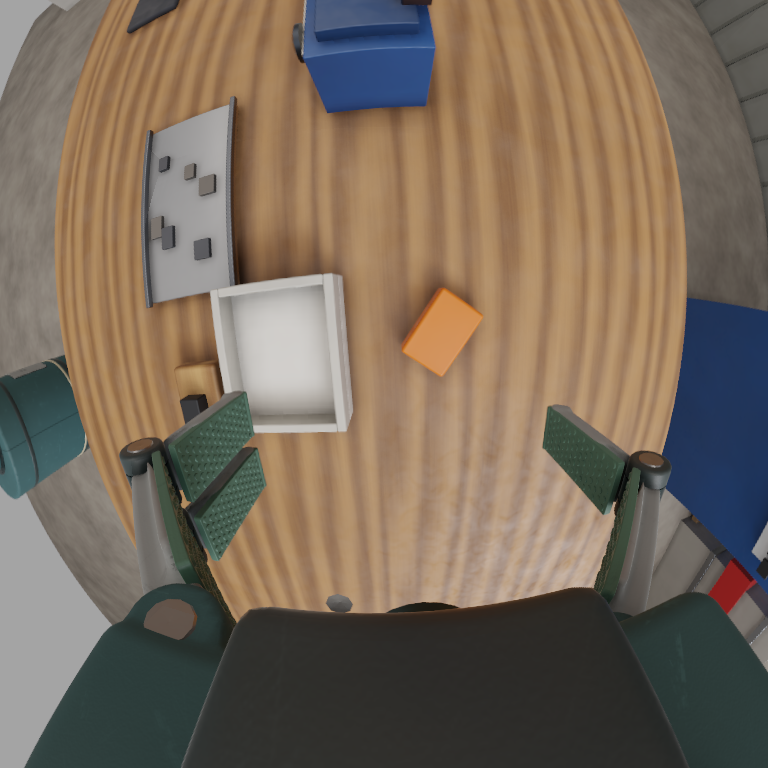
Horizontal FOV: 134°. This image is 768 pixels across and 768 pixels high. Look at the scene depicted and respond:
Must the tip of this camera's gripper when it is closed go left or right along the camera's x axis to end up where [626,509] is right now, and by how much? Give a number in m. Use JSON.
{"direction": "right", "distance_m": 0.066}

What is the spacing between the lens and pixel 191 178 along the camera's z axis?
33.3cm

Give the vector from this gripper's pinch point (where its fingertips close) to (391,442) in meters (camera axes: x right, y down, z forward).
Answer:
(0.001, 0.053, 0.278)

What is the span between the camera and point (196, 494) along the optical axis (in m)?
0.112

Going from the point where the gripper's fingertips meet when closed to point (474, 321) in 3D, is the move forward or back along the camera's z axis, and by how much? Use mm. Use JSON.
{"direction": "forward", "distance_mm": 192}

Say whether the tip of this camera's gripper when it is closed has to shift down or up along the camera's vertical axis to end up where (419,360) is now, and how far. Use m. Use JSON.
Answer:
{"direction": "up", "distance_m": 0.056}

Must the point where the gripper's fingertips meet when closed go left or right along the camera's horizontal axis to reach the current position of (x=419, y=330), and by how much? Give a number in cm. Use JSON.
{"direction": "right", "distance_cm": 3.1}

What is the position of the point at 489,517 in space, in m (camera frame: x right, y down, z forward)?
(0.172, 0.218, 0.486)

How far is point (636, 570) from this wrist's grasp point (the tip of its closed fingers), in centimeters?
13.0

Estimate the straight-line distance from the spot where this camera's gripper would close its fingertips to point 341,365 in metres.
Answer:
0.206

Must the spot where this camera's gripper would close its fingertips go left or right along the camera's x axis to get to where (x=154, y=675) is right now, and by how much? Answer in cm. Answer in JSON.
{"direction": "left", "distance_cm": 4.1}

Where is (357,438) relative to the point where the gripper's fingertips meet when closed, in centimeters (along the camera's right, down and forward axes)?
(-4.6, 4.7, 27.8)

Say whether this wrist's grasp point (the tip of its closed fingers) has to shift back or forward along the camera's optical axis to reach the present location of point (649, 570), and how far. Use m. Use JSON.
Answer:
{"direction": "back", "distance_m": 0.115}

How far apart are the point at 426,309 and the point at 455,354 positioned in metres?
0.063

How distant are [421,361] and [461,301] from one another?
0.276ft

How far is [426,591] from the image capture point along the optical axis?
0.545 m

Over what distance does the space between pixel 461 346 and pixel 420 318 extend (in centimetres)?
5.8

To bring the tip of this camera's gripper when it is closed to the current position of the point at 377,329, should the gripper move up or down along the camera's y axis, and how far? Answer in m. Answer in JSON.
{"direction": "up", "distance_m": 0.097}

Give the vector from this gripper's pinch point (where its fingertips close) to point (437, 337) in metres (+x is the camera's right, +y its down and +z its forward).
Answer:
(0.053, -0.082, 0.199)

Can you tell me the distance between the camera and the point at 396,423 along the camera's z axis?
44.3cm
